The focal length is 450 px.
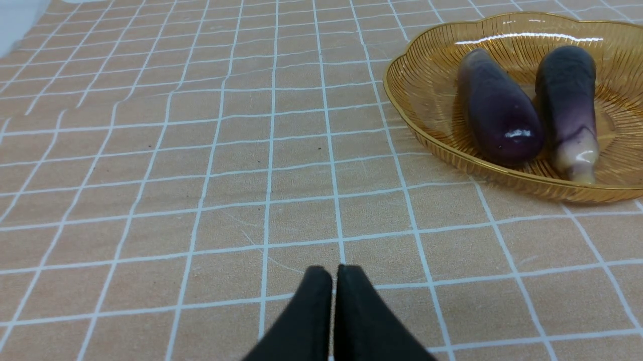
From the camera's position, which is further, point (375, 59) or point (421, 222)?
point (375, 59)

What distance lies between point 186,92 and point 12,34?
1.067 feet

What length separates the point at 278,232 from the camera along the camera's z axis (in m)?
0.294

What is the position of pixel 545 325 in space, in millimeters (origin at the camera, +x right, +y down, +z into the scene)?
(113, 71, 233)

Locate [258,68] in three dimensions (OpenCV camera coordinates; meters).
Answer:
(-0.067, -0.122, 0.470)

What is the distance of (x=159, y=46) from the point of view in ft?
1.727

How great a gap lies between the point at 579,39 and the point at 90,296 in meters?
0.436

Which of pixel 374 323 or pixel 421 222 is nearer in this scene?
pixel 374 323

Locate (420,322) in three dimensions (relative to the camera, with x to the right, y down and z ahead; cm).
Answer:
(5.1, 7.2, 23.9)

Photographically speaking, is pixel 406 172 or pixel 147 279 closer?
pixel 147 279

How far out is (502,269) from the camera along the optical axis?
25.9 centimetres

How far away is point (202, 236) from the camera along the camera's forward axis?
297 millimetres

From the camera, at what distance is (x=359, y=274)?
0.349ft

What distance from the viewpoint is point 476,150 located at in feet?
1.098

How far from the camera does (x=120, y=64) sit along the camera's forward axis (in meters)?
0.500

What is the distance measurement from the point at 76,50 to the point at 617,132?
0.560m

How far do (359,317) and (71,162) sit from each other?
35.5 centimetres

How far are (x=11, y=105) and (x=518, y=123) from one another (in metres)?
0.464

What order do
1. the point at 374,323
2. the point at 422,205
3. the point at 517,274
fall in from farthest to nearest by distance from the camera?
the point at 422,205
the point at 517,274
the point at 374,323

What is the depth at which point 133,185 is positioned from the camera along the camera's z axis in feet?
1.122

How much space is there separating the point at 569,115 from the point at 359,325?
0.282 m

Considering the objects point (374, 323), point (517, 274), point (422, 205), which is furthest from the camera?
point (422, 205)

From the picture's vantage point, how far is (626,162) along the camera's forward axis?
0.319 m
